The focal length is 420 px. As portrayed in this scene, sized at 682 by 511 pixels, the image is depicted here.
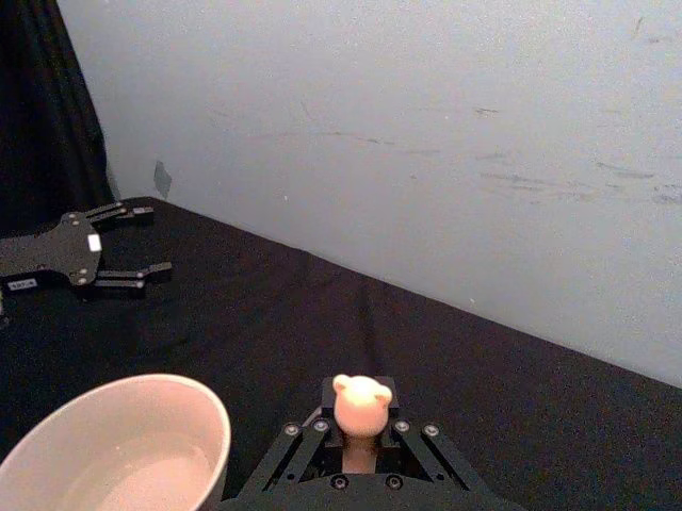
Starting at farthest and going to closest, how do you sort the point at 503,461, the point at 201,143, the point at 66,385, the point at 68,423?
the point at 201,143, the point at 66,385, the point at 503,461, the point at 68,423

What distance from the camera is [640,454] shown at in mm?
316

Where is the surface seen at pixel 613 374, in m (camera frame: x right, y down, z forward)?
(0.254, 0.110, 0.384)

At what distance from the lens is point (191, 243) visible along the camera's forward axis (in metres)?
0.659

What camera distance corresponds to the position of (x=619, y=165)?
13.42 inches

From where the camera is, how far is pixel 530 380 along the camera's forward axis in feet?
1.254

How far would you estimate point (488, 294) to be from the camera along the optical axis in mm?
463

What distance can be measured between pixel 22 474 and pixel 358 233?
40.0cm

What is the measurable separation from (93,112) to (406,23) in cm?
74.1

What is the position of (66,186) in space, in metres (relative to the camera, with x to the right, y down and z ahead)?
(-0.577, -0.147, 0.882)

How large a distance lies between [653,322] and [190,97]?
2.175ft

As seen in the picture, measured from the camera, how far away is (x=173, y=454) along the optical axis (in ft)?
1.015

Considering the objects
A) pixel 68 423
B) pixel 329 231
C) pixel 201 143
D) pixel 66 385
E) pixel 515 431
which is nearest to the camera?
pixel 68 423

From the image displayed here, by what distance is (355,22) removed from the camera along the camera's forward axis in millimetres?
434

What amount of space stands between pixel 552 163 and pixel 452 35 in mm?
148

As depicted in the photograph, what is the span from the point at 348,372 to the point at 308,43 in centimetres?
36.8

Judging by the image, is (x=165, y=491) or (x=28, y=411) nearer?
(x=165, y=491)

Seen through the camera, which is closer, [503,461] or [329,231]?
[503,461]

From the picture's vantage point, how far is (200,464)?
29.8 cm

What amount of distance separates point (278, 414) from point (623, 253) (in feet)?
1.087

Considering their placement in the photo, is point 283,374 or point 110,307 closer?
point 283,374

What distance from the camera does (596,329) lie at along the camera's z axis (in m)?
0.404

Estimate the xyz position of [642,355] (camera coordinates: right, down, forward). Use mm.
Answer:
(283, 93, 387)
